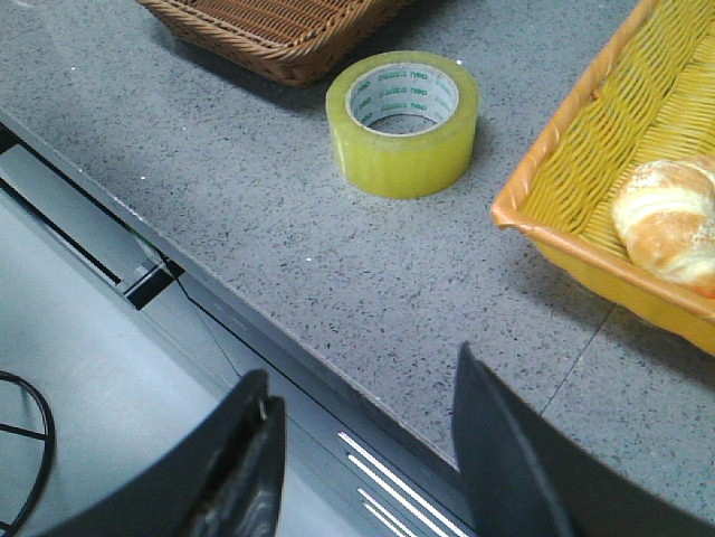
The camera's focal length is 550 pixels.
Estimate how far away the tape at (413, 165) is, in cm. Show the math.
Real size ≈ 10.2 cm
Edge pixels: (330, 124), (475, 124)
Apparent size = 475 − 330 = 145 px
Distance from the camera = focal length × real size ÷ apparent size = 550 × 10.2 ÷ 145 = 38.7 cm
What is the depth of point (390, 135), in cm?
37.8
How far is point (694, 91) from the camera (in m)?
0.436
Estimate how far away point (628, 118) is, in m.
0.398
